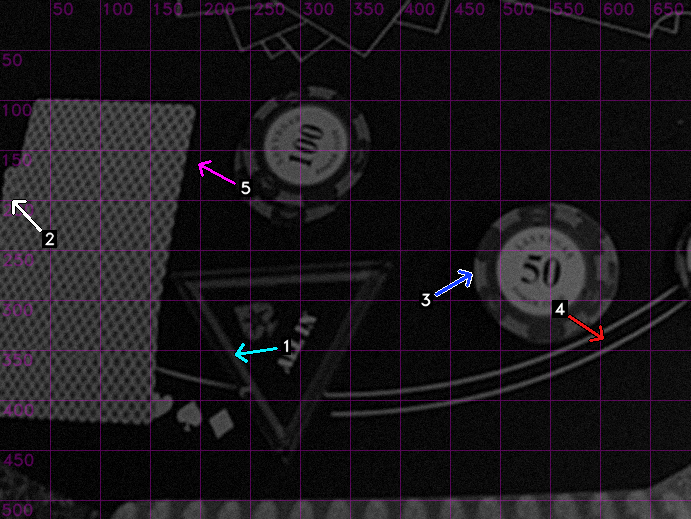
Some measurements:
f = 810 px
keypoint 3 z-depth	10 inches
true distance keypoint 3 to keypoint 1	3 inches
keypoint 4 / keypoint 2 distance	8 inches
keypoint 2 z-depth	11 inches
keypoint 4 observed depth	10 inches
